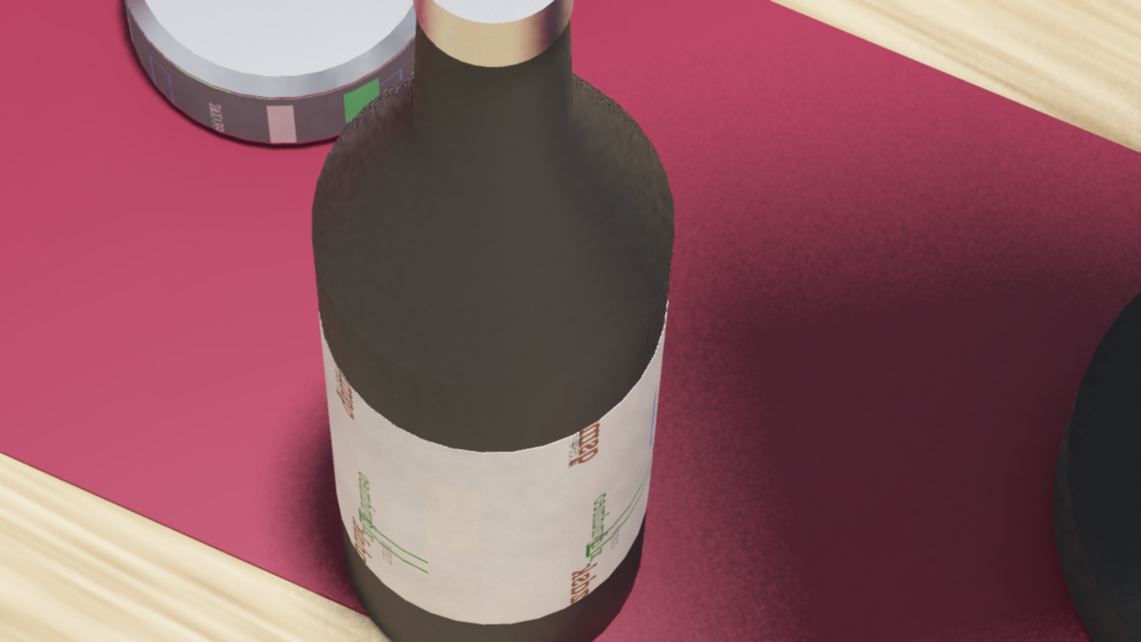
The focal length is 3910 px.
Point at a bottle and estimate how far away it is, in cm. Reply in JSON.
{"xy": [492, 333], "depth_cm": 79.1}
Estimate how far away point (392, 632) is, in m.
0.97
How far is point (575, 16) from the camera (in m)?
1.05
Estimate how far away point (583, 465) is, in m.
0.86
